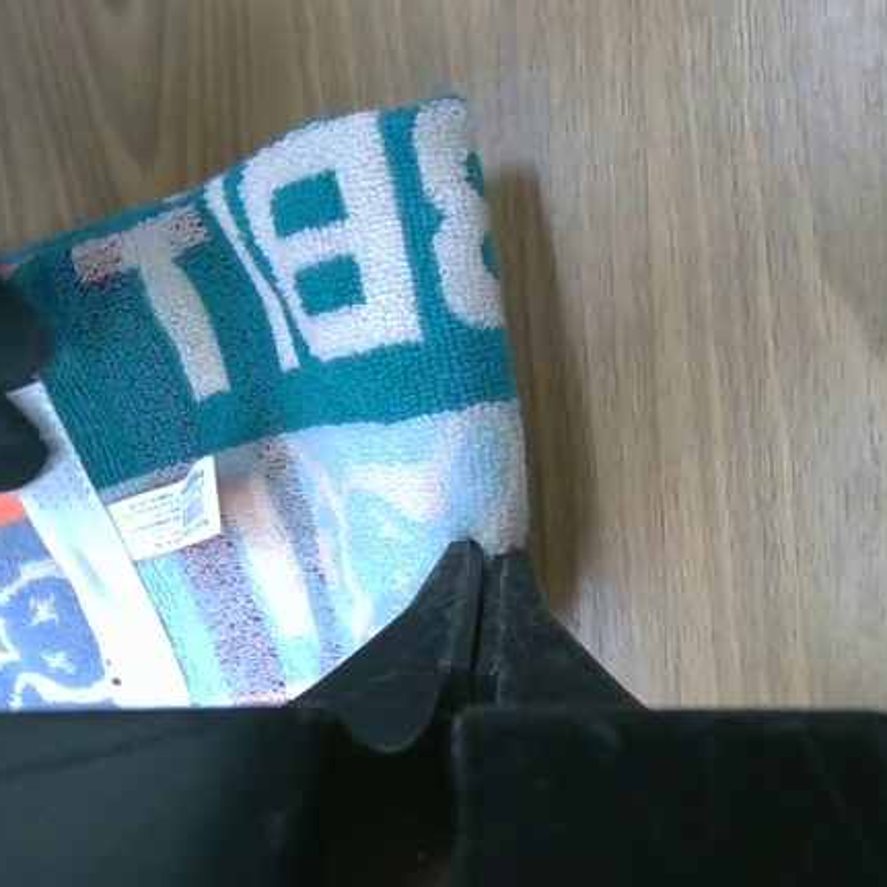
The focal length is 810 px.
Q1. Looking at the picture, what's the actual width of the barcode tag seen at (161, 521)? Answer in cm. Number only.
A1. 1.5

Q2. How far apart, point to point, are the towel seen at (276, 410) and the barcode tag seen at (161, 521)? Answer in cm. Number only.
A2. 4.2

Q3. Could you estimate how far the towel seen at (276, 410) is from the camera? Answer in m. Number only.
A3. 0.181

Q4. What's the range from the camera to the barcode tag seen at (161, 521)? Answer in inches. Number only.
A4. 7.6

